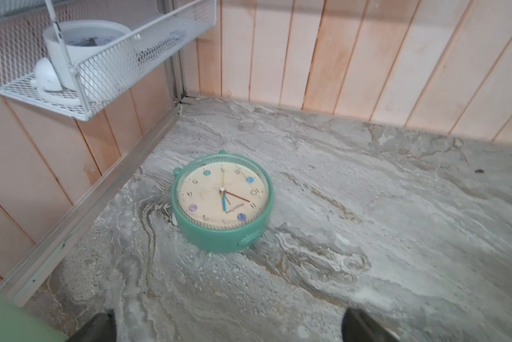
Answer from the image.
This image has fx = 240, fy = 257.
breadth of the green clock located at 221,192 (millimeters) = 115
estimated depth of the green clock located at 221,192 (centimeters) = 28.0
